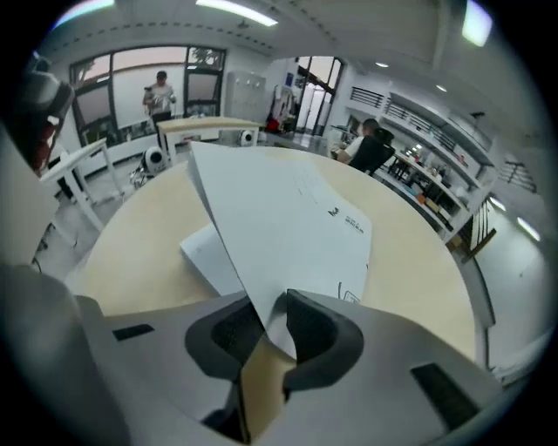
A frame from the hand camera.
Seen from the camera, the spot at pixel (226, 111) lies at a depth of 2.6 meters.
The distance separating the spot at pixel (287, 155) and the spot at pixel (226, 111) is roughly 3.6 meters.
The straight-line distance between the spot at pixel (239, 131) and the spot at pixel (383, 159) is 3.4 meters.
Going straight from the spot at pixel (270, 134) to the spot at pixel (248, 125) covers 2.7 meters.
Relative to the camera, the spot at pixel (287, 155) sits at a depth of 0.5 meters.
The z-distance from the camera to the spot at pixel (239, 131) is 3.0 meters.
